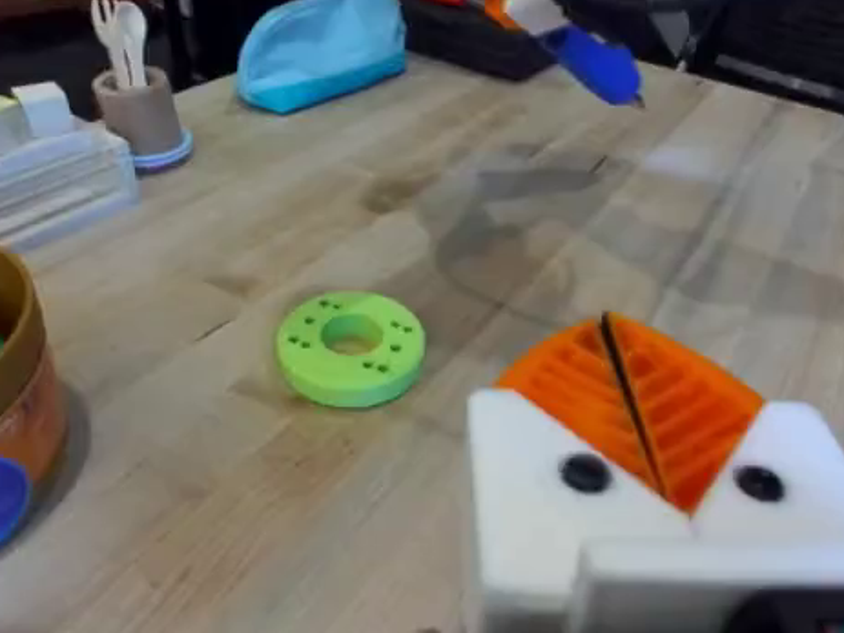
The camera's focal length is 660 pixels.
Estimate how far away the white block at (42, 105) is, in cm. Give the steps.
Actual size: about 3.7 cm
Endpoints: (36, 84), (52, 134)
Size in the image = sqrt((52 - 36)^2 + (134 - 84)^2) = 52 px
Distance from the camera = focal length * actual size / size in the image = 660 * 3.7 / 52 = 47.0 cm
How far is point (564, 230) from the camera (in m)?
0.549
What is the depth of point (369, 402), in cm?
37.6
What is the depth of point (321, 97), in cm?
70.6
